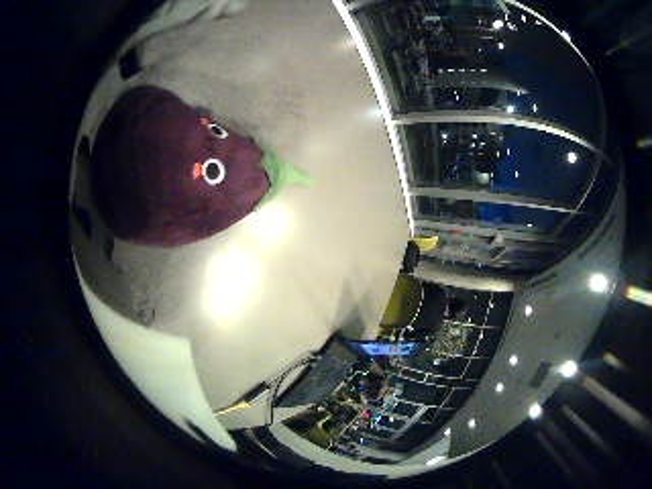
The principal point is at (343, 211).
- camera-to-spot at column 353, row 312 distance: 14.8 inches
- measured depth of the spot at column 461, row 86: 81.1 inches
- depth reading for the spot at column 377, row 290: 20.5 inches
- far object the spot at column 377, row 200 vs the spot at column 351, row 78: the spot at column 377, row 200
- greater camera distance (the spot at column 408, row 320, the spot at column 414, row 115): the spot at column 414, row 115
